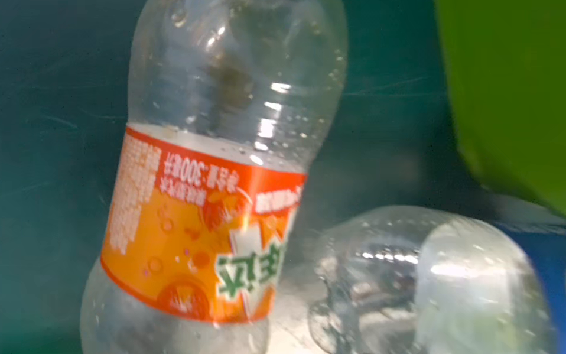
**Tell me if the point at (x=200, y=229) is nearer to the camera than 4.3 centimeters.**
no

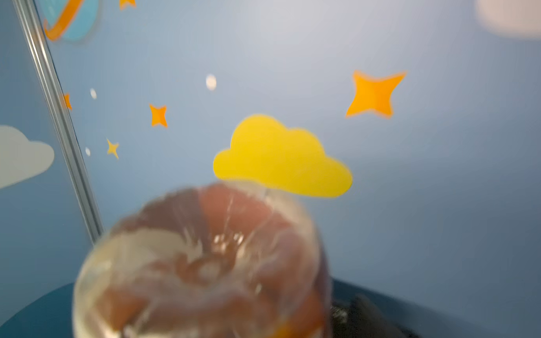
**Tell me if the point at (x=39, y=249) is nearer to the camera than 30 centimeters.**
no

